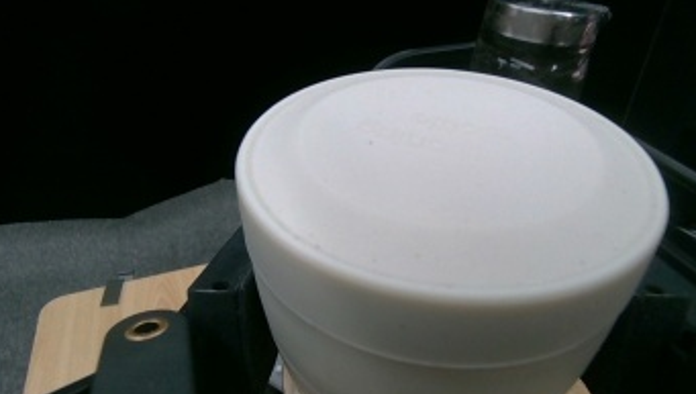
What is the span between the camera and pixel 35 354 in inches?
19.40

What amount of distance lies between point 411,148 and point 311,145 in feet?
0.049

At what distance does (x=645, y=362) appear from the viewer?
69 millimetres

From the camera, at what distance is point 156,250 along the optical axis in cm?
138.2

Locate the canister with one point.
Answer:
(539, 27)

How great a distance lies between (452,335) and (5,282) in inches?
66.41

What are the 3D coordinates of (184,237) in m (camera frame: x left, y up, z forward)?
(0.513, -0.129, 1.432)

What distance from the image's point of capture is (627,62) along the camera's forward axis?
1268 mm

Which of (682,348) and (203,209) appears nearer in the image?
(682,348)

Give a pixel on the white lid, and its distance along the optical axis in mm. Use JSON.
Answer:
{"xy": [452, 180], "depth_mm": 61}

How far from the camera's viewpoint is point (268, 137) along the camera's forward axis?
0.068 metres

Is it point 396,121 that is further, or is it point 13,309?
point 13,309

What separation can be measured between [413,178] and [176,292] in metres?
0.563

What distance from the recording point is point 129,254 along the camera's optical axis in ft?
4.479

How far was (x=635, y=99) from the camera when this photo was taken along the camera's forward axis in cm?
130.4

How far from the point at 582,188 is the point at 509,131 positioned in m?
0.015

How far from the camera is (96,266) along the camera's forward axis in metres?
1.325

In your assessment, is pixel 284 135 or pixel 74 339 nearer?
pixel 284 135

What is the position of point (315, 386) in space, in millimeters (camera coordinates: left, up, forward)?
(5, -28, 65)
